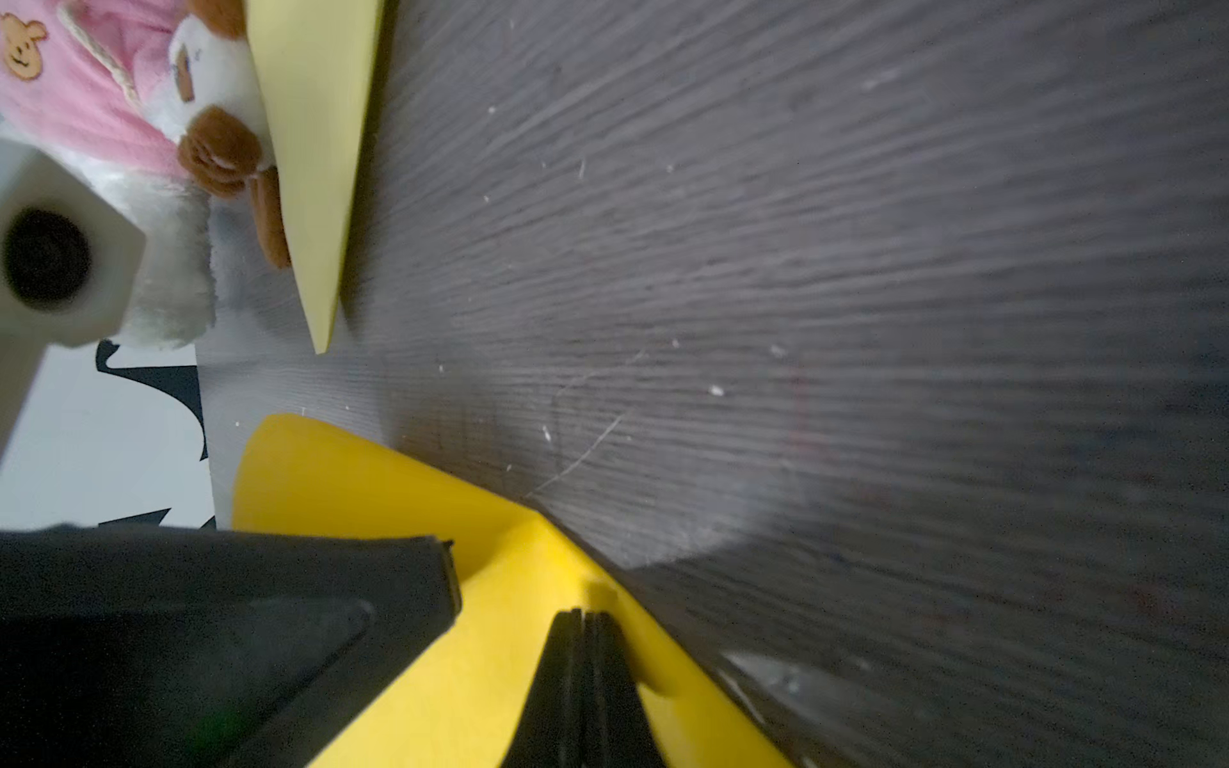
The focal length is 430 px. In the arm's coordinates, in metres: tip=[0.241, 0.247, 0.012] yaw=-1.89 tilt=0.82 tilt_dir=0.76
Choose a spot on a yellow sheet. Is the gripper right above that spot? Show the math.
Yellow sheet: pixel (313, 41)
Going straight down, the gripper lands at: (595, 632)
Error right in the image ≈ -0.120 m
Error up in the image ≈ 0.155 m
Image right, in the arm's axes = (cos(yaw), sin(yaw)) = (cos(-1.89), sin(-1.89)) = (-0.314, -0.949)
Image up, in the arm's axes = (-sin(yaw), cos(yaw)) = (0.949, -0.314)
Move = error right · image right + error up · image up = -0.120 · (-0.314, -0.949) + 0.155 · (0.949, -0.314) = (0.185, 0.065) m
Target = tip + move = (0.241, 0.247) + (0.185, 0.065) = (0.426, 0.312) m
Distance to move = √(0.185² + 0.065²) = 0.196 m
Lined up (within 0.02 m)? 0.196 ≥ 0.02, so no
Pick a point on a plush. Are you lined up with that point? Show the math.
Plush: pixel (130, 89)
Going straight down, the gripper lands at: (595, 632)
Error right in the image ≈ -0.325 m
Error up in the image ≈ 0.196 m
Image right, in the arm's axes = (cos(yaw), sin(yaw)) = (cos(-1.89), sin(-1.89)) = (-0.314, -0.949)
Image up, in the arm's axes = (-sin(yaw), cos(yaw)) = (0.949, -0.314)
Move = error right · image right + error up · image up = -0.325 · (-0.314, -0.949) + 0.196 · (0.949, -0.314) = (0.288, 0.247) m
Target = tip + move = (0.241, 0.247) + (0.288, 0.247) = (0.529, 0.494) m
Distance to move = √(0.288² + 0.247²) = 0.379 m
Lined up (within 0.02 m)? 0.379 ≥ 0.02, so no
